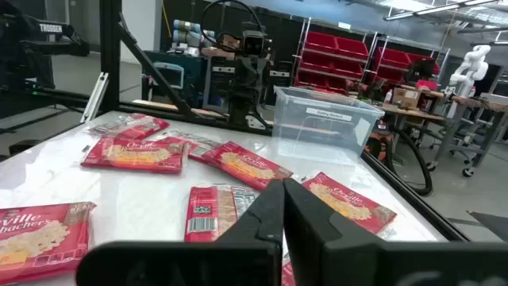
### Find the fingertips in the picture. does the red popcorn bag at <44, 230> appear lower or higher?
lower

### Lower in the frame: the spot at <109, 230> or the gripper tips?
the spot at <109, 230>

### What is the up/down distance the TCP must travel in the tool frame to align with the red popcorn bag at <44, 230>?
down by 111 millimetres

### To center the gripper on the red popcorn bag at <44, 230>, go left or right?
left

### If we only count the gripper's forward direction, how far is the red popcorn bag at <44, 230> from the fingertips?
106 millimetres

